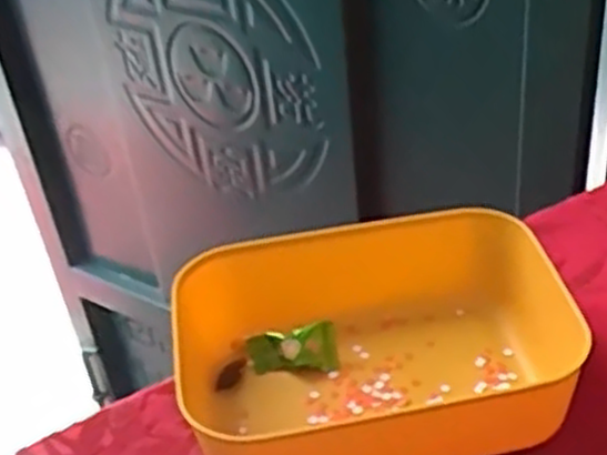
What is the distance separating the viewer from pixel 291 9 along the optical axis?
0.773 m

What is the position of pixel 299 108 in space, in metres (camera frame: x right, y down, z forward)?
(-0.003, -0.109, 0.834)

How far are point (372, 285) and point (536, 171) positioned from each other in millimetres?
235

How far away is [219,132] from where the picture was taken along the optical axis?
0.957 metres

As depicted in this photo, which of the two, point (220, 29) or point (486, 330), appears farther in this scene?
point (220, 29)

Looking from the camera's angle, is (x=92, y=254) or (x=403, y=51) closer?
(x=403, y=51)

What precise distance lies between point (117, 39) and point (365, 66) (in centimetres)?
32.4

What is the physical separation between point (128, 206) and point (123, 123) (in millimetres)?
150

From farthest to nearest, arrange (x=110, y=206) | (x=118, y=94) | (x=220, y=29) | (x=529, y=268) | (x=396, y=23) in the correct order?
(x=110, y=206)
(x=118, y=94)
(x=220, y=29)
(x=396, y=23)
(x=529, y=268)

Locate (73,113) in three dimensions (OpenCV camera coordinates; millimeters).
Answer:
(-290, -143, 1178)

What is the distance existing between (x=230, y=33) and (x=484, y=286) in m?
0.443

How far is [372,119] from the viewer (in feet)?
2.665

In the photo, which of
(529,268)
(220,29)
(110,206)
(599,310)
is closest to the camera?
(529,268)

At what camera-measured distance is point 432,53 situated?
0.740 meters

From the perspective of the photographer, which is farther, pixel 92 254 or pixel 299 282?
pixel 92 254

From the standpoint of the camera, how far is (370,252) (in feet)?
1.665

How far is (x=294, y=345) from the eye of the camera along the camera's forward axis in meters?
0.482

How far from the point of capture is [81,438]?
47.0 centimetres

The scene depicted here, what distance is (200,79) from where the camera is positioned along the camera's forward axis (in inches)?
35.44

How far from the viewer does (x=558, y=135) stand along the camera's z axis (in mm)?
664

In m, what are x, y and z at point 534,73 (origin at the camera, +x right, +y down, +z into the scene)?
(0.168, -0.112, 0.643)

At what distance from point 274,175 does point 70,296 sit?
0.538 meters

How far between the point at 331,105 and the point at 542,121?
22.2cm
